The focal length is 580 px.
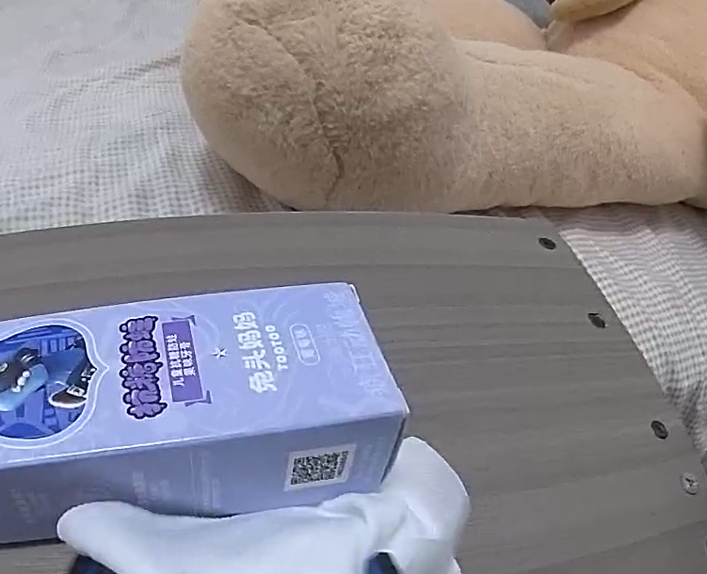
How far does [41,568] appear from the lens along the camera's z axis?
103 mm

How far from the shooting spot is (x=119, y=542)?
93 mm

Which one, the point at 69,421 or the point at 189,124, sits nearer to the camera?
the point at 69,421

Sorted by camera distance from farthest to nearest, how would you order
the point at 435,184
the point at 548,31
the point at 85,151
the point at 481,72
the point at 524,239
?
the point at 548,31 → the point at 85,151 → the point at 481,72 → the point at 435,184 → the point at 524,239

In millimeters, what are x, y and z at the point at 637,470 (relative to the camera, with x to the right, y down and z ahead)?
(93, 52, 163)

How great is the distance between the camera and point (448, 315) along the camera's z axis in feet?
0.64

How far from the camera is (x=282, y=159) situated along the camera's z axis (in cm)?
32.2

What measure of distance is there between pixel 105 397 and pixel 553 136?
1.303 feet

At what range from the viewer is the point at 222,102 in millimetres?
306

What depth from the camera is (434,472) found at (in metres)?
0.14

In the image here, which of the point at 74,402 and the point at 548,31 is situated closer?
the point at 74,402

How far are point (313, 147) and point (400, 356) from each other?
6.71 inches

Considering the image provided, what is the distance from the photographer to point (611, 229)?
50.0 cm

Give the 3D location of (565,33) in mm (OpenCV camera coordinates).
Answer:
(287, -341, 674)

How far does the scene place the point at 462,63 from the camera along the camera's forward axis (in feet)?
1.16

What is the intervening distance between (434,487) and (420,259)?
0.335 ft

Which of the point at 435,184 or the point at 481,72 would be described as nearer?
the point at 435,184

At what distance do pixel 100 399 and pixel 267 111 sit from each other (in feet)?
0.74

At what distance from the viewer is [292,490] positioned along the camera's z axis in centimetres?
11.8

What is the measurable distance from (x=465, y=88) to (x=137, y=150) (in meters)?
0.26

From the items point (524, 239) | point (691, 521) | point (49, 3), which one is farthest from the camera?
point (49, 3)

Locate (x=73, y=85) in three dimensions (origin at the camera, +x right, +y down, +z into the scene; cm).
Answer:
(-27.8, -22.9, 53.8)

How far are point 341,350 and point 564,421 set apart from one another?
0.09m
